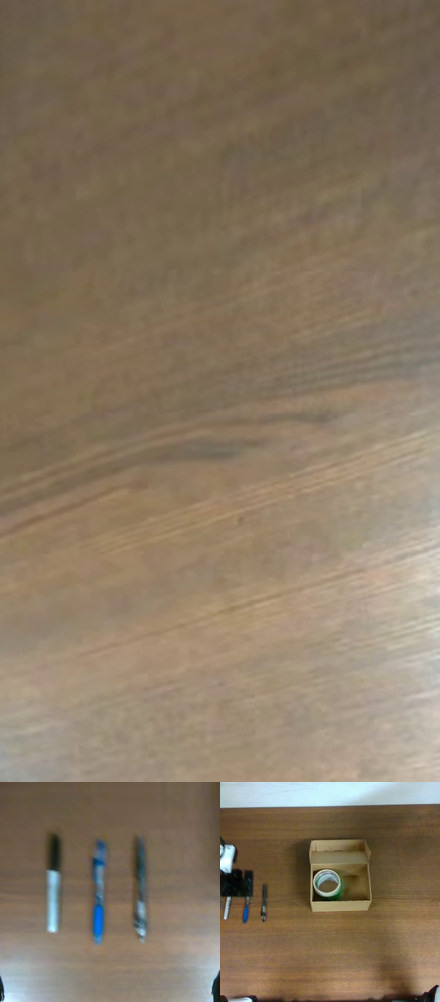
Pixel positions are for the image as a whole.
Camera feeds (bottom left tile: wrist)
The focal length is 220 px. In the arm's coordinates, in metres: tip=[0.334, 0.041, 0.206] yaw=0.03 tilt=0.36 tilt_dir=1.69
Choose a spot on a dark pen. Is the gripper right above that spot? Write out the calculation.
Dark pen: pixel (140, 889)
Going straight down, the gripper lands at: (115, 913)
Gap right in the image ~ 0.034 m
Gap up in the image ~ 0.034 m
Image right, in the arm's axes = (cos(yaw), sin(yaw)) = (cos(0.03), sin(0.03)) = (1.000, 0.030)
Image up, in the arm's axes = (-sin(yaw), cos(yaw)) = (-0.030, 1.000)
Move = gap right * image right + gap up * image up = 0.034 * (1.000, 0.030) + 0.034 * (-0.030, 1.000) = (0.033, 0.035) m
Goal = tip + move = (0.334, 0.041) + (0.033, 0.035) = (0.367, 0.076) m
Length of the move = sqrt(0.033**2 + 0.035**2) = 0.048 m
Lined up (within 0.02 m)? 0.048 >= 0.02, so no
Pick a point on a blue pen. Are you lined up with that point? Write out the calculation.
Blue pen: pixel (98, 892)
Going straight down, the gripper lands at: (115, 913)
Gap right in the image ~ -0.024 m
Gap up in the image ~ 0.029 m
Image right, in the arm's axes = (cos(yaw), sin(yaw)) = (cos(0.03), sin(0.03)) = (1.000, 0.030)
Image up, in the arm's axes = (-sin(yaw), cos(yaw)) = (-0.030, 1.000)
Move = gap right * image right + gap up * image up = -0.024 * (1.000, 0.030) + 0.029 * (-0.030, 1.000) = (-0.025, 0.028) m
Goal = tip + move = (0.334, 0.041) + (-0.025, 0.028) = (0.309, 0.069) m
Length of the move = sqrt((-0.025)**2 + 0.028**2) = 0.038 m
Lined up (within 0.02 m)? 0.038 >= 0.02, so no
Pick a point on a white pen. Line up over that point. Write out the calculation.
White pen: pixel (52, 883)
Going straight down, the gripper lands at: (115, 913)
Gap right in the image ~ -0.087 m
Gap up in the image ~ 0.042 m
Image right, in the arm's axes = (cos(yaw), sin(yaw)) = (cos(0.03), sin(0.03)) = (1.000, 0.030)
Image up, in the arm's axes = (-sin(yaw), cos(yaw)) = (-0.030, 1.000)
Move = gap right * image right + gap up * image up = -0.087 * (1.000, 0.030) + 0.042 * (-0.030, 1.000) = (-0.088, 0.039) m
Goal = tip + move = (0.334, 0.041) + (-0.088, 0.039) = (0.246, 0.080) m
Length of the move = sqrt((-0.088)**2 + 0.039**2) = 0.096 m
Lined up before moving (within 0.02 m)? 0.096 >= 0.02, so no
